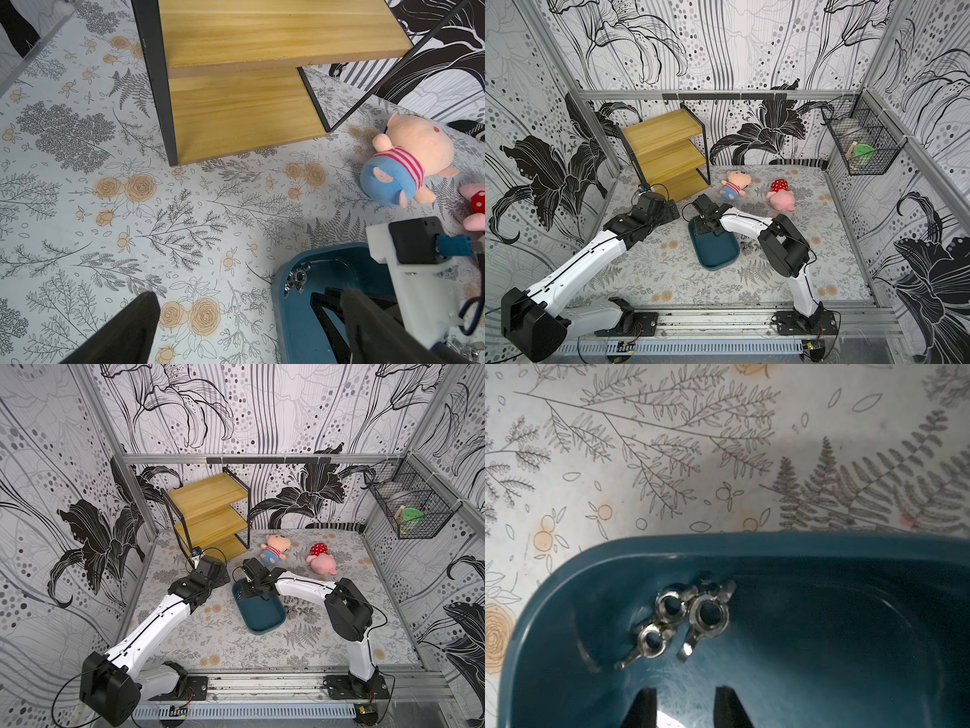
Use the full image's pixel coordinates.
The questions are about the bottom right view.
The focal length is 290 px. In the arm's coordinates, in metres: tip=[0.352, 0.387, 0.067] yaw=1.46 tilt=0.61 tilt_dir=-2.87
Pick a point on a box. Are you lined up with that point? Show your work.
Box: at (904, 660)
Where the gripper would land if it went straight down: (710, 660)
Offset right in the image ≈ 0.081 m
Offset up in the image ≈ 0.007 m
Image right, in the arm's axes = (cos(yaw), sin(yaw)) = (cos(1.46), sin(1.46)) = (0.111, 0.994)
Image up, in the arm's axes = (-sin(yaw), cos(yaw)) = (-0.994, 0.111)
Move = offset right · image right + offset up · image up = 0.081 · (0.111, 0.994) + 0.007 · (-0.994, 0.111) = (0.002, 0.081) m
New position = tip + move = (0.352, 0.387) + (0.002, 0.081) = (0.354, 0.468) m
Length of the move = √(0.002² + 0.081²) = 0.081 m
Lined up (within 0.02 m)? 0.081 ≥ 0.02, so no
